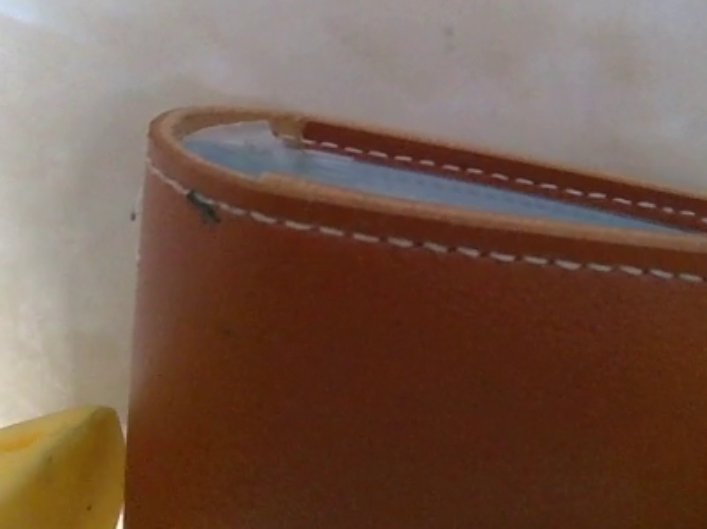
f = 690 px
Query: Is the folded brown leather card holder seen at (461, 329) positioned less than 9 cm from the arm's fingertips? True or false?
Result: True
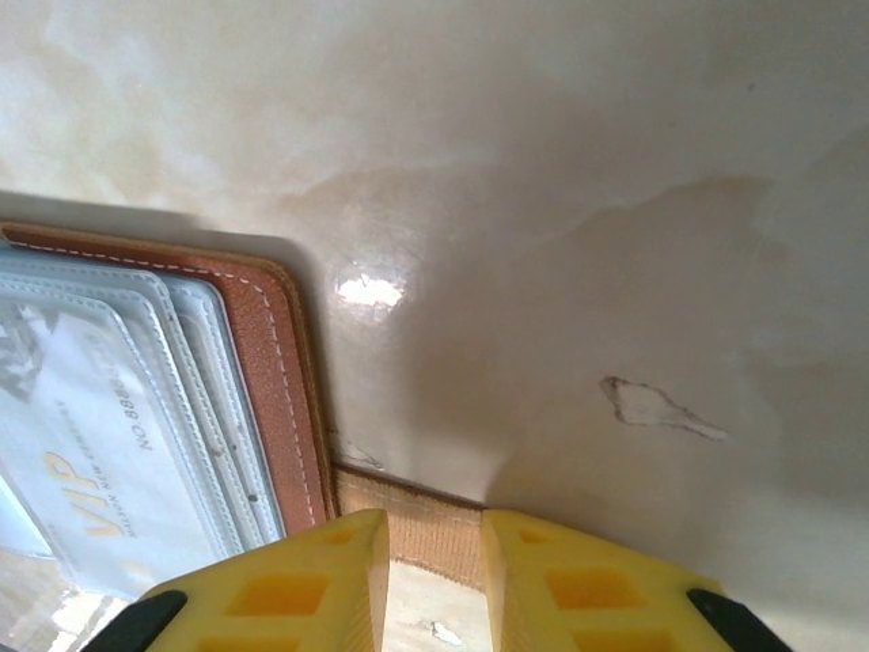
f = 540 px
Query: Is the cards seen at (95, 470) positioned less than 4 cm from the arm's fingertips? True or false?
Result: False
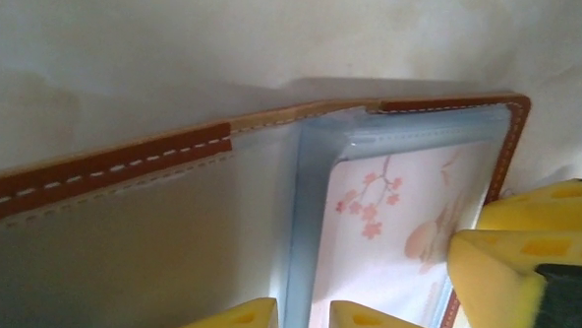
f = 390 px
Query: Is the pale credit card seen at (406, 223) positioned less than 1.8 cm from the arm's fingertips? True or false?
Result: False
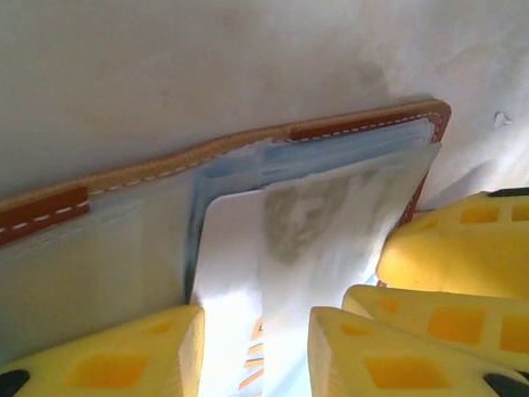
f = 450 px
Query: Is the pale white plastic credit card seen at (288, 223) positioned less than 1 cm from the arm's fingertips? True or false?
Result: False
